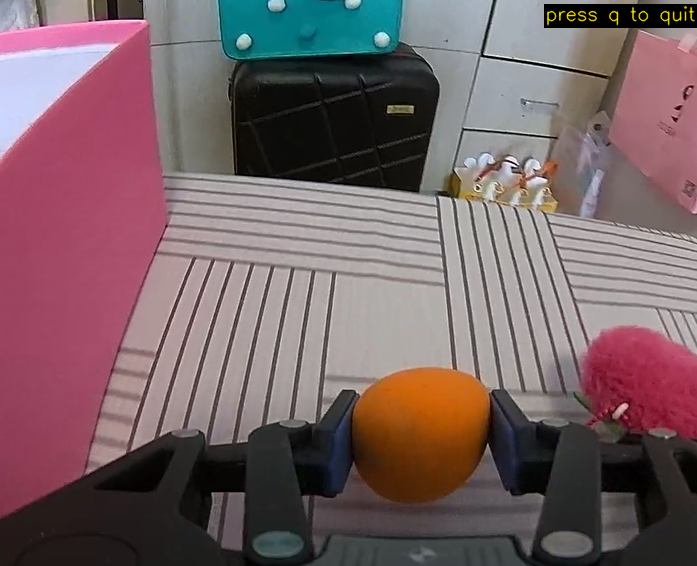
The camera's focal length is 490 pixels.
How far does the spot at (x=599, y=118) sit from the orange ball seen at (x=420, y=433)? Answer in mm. 1125 millimeters
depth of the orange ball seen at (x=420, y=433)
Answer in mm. 124 millimeters
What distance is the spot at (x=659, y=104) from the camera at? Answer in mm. 725 millimeters
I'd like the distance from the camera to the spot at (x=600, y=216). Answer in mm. 1033 millimeters
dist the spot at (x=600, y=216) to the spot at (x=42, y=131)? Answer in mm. 1140 millimeters
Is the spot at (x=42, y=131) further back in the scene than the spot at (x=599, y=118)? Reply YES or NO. NO
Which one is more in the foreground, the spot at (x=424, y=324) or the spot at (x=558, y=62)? the spot at (x=424, y=324)
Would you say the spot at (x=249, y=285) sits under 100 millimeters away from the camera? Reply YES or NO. NO
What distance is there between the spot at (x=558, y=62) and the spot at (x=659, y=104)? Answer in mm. 303 millimeters
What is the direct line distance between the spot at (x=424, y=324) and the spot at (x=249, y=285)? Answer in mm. 84 millimeters
